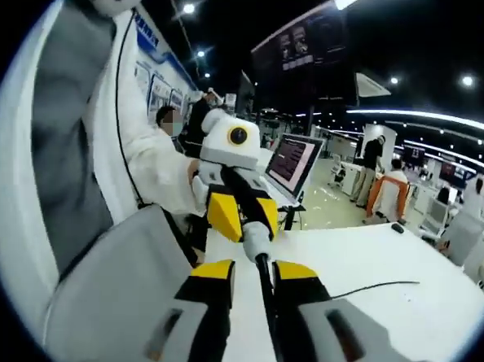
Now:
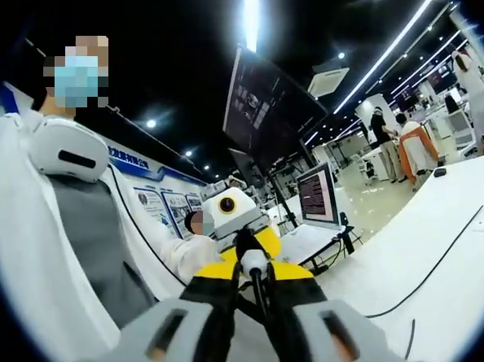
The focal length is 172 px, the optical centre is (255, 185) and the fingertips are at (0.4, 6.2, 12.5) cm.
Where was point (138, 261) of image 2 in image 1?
[98, 126]
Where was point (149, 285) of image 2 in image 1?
[94, 158]
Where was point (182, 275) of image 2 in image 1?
[132, 167]
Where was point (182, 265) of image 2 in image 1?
[138, 159]
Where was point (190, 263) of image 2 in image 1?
[147, 161]
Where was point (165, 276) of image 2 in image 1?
[116, 159]
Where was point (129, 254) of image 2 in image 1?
[93, 113]
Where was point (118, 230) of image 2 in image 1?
[96, 82]
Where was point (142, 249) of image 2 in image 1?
[108, 116]
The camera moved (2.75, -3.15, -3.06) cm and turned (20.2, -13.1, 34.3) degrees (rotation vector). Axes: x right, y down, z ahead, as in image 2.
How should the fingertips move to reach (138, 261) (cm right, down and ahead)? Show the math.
Same point in image 1: (98, 126)
Lens distortion: too large to triangulate
Depth by eye ≈ 23.3 cm
Right of the camera ≈ -20.9 cm
Down from the camera ≈ 13.7 cm
Offset = (right, down, depth) − fingertips = (-20.9, 13.7, 23.3) − (0.4, 6.2, 12.5) = (-21.3, 7.5, 10.8) cm
Would closing now pinch that exact spot? no
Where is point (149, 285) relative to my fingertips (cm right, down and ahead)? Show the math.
Same point in image 1: (94, 158)
Lens distortion: too large to triangulate
Depth by eye ≈ 21.6 cm
Right of the camera ≈ -18.2 cm
Down from the camera ≈ 17.4 cm
Offset = (right, down, depth) − fingertips = (-18.2, 17.4, 21.6) − (0.4, 6.2, 12.5) = (-18.6, 11.2, 9.1) cm
Would closing now pinch that exact spot? no
